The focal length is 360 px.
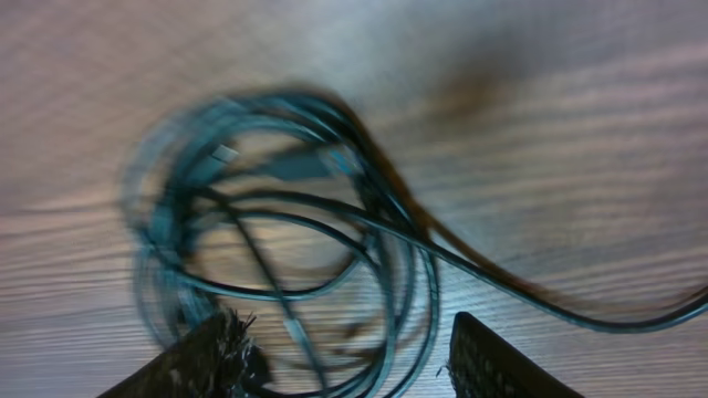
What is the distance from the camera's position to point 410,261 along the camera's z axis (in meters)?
0.161

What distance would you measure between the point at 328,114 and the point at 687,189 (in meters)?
0.137

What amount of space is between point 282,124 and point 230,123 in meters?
0.024

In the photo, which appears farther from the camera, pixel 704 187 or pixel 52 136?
pixel 52 136

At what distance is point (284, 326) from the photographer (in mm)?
195

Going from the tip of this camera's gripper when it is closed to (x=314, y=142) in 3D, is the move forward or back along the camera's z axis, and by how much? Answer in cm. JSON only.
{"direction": "forward", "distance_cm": 5.4}

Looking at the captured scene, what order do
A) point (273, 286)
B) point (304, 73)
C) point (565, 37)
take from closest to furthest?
point (565, 37) < point (304, 73) < point (273, 286)

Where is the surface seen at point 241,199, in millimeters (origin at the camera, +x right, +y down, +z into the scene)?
(-51, 1, 168)

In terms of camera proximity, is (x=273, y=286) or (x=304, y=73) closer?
(x=304, y=73)

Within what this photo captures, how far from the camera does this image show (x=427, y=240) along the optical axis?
0.152m

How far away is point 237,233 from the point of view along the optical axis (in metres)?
0.176

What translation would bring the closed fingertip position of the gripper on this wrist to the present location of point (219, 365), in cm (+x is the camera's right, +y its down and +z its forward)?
(-2.7, 0.0, -2.0)

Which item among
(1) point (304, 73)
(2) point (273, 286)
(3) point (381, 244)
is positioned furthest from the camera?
(2) point (273, 286)

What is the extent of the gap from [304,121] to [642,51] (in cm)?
12.0

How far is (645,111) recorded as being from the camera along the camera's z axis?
0.123 metres

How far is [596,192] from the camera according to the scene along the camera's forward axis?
0.137 metres

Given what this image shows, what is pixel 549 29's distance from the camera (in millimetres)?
119

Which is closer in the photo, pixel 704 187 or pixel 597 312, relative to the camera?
pixel 704 187

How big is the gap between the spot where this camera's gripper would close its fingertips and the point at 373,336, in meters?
0.099

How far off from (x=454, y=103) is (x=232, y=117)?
91 mm

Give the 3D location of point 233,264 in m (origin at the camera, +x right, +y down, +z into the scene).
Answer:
(-0.060, 0.035, 0.184)

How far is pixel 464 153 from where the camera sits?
5.53 inches

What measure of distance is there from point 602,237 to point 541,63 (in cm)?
7.4

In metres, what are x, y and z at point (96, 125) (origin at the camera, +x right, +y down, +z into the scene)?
(-0.120, -0.034, 0.168)

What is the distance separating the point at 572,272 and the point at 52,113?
0.814 ft

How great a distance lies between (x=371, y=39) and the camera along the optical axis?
0.429 ft

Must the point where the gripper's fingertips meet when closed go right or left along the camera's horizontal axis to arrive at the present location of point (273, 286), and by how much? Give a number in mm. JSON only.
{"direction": "left", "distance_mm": 39}
